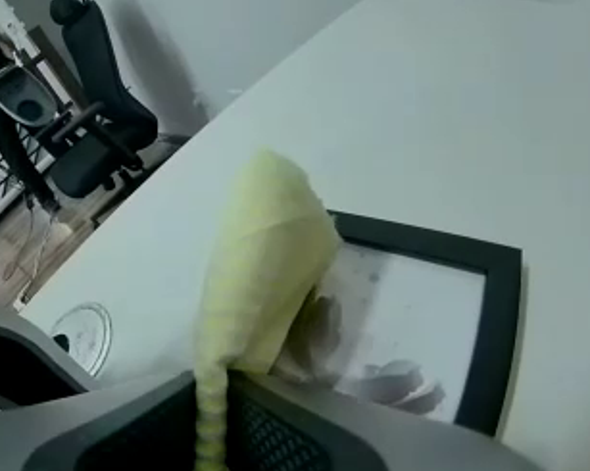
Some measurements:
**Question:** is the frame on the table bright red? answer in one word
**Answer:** no

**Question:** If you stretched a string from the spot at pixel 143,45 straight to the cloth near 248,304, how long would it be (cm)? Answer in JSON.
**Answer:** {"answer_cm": 159.6}

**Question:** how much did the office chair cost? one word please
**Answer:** unknown

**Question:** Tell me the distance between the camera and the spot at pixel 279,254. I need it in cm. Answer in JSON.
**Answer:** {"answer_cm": 11.3}

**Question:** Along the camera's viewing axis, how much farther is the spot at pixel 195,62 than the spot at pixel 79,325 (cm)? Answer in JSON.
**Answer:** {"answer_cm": 93.5}

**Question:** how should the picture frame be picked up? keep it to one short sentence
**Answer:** grip it by its edges and keep it level so the front doesn't get scratched.

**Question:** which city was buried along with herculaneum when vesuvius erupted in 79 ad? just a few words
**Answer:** the roman city of pompeii

